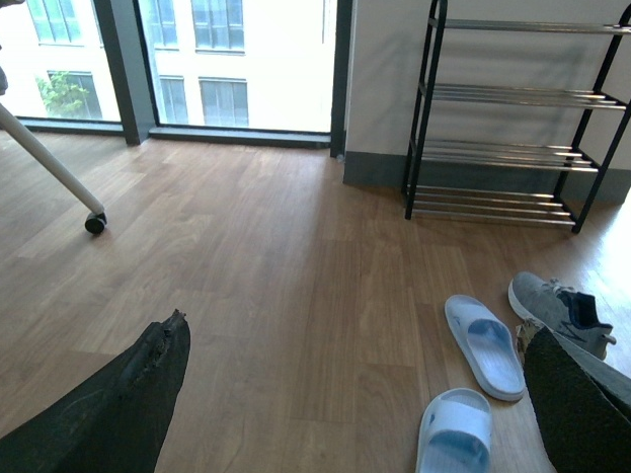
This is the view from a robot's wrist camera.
Compute the depth of the spot at pixel (125, 269) in camera coordinates.

37.5 inches

Compute the depth of the spot at pixel (361, 104) in camera coordinates.

49.6 inches

Compute the depth of the spot at pixel (597, 56) in camera coordinates.

42.7 inches

Compute the depth of the spot at pixel (593, 240) in camera coordinates.

42.5 inches

